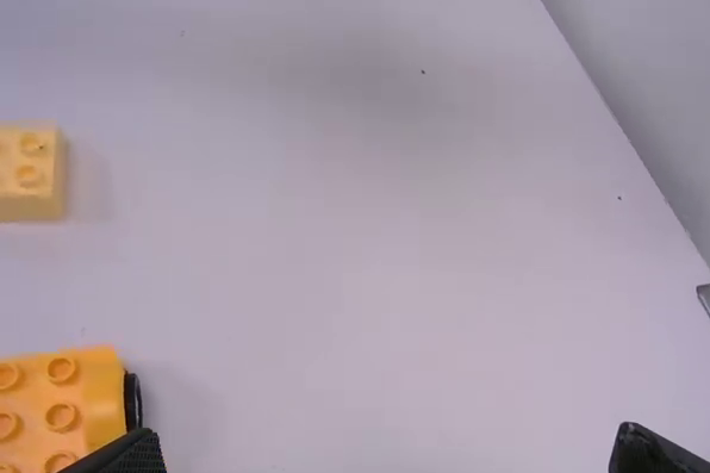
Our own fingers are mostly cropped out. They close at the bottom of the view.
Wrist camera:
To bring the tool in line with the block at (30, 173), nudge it left.
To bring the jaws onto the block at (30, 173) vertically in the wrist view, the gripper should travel 1.2 inches up.
